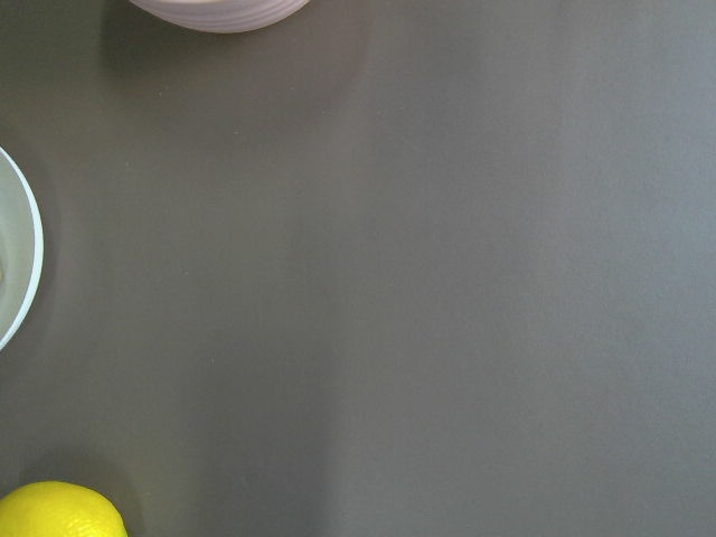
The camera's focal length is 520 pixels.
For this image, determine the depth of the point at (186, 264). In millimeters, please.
365mm

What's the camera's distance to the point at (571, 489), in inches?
13.2in

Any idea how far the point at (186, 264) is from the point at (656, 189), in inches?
12.9in

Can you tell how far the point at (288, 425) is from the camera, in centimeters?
35.0cm

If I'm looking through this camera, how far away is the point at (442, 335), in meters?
0.351m

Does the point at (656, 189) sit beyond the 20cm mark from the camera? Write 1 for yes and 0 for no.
1

